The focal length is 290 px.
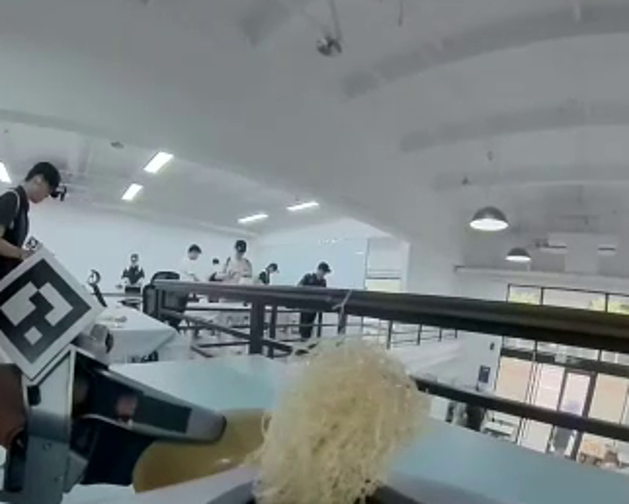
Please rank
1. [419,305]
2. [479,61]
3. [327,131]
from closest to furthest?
1. [419,305]
2. [479,61]
3. [327,131]

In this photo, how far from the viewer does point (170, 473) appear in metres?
0.16

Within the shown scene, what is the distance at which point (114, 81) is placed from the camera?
2.19m

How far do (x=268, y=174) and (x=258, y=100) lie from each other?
81.2 centimetres

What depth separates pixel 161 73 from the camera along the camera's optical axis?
2.44 m

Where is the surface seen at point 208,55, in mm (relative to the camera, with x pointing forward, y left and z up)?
(2668, 1018, 1963)

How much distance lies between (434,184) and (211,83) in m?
4.14

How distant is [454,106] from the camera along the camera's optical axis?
12.026 feet

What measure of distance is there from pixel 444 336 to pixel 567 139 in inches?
189.82

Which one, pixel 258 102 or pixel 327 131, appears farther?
pixel 327 131

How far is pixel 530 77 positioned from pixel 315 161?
2767 mm

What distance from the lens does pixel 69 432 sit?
12.5 cm

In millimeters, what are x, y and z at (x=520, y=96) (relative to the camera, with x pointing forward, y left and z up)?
(3170, -2508, 2047)

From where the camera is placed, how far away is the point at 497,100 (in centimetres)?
335.9

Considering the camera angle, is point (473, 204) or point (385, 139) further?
point (473, 204)

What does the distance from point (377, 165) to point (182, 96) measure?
9.435ft

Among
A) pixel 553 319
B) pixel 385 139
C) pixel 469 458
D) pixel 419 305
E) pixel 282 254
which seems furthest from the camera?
pixel 282 254

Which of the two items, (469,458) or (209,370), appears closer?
(469,458)

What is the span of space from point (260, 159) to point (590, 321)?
10.684 ft

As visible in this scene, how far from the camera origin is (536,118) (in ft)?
11.08

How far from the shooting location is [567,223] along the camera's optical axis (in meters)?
4.73

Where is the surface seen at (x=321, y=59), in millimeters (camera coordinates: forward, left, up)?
(3206, -73, 2205)

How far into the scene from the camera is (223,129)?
2946 mm
